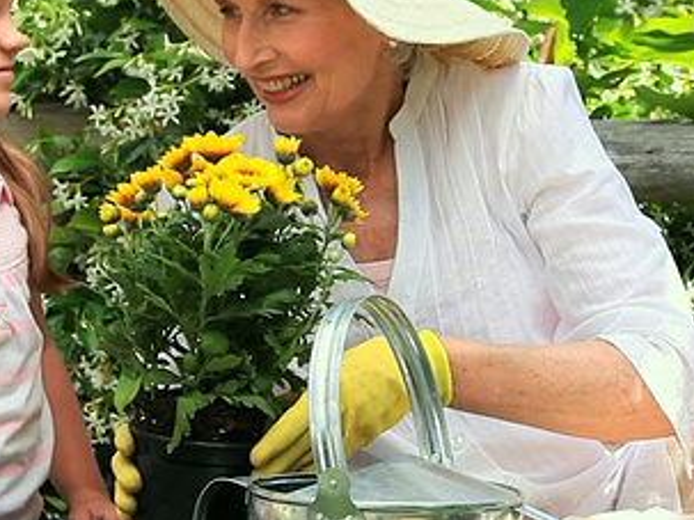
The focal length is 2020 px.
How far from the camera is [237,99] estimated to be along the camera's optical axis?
10.7ft

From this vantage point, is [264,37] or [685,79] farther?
[685,79]

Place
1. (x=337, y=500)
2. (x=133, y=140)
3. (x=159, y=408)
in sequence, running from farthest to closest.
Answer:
(x=133, y=140)
(x=159, y=408)
(x=337, y=500)

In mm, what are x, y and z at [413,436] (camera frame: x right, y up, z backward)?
(77, -204, -2332)

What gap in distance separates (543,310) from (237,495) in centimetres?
50

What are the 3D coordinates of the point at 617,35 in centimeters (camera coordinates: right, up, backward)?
(47, 39, -347)

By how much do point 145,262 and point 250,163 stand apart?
0.14 metres

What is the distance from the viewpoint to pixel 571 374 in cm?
217

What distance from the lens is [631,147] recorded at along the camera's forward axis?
327cm

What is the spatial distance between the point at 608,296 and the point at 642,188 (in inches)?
40.0

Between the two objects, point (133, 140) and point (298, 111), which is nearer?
point (298, 111)

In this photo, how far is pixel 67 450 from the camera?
7.90ft

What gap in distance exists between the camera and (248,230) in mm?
2014

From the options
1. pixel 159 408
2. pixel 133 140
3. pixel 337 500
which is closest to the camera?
pixel 337 500

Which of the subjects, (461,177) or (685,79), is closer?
(461,177)

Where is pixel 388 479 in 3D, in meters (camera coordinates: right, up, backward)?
(0.04, -0.20, -1.84)

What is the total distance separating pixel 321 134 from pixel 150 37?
0.90 metres

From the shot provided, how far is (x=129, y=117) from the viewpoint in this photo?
3.20m

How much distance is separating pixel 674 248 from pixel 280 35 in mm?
1324

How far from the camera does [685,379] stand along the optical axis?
223 cm

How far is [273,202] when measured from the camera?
204 centimetres

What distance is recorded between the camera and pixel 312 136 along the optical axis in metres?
2.44

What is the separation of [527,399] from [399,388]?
173mm
